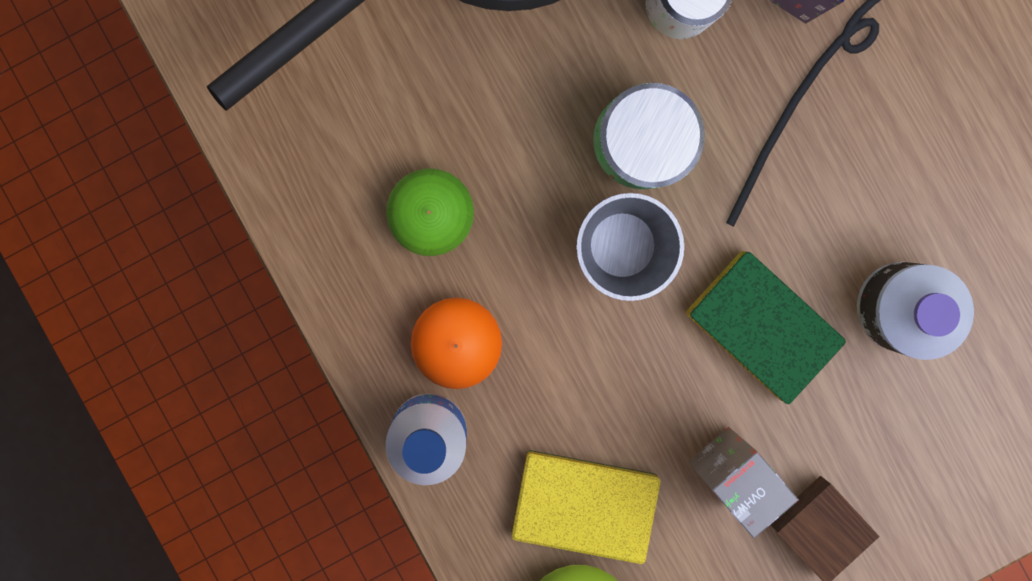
Q: Please report the distance between the lens and the spot at pixel column 755, row 499.
[A] 5.2 ft
[B] 0.9 ft
[C] 2.9 ft
[D] 1.6 ft
A: A
Q: Does the sponge located at column 585, row 507 or the spot at pixel column 212, row 323 sit farther from the camera?
[A] the spot at pixel column 212, row 323
[B] the sponge located at column 585, row 507
A: A
Q: I want to know how far the bottle located at column 915, row 310 is from the camera.
[A] 5.3 ft
[B] 3.1 ft
A: A
Q: Give me the range from the camera to the can located at column 649, row 136.
[A] 18.9 ft
[B] 35.3 ft
[C] 5.4 ft
[D] 10.1 ft
A: C
Q: How far does the spot at pixel column 874, row 53 lie from the point of view of this shot?
[A] 2.3 ft
[B] 3.6 ft
[C] 9.0 ft
[D] 5.7 ft
A: D
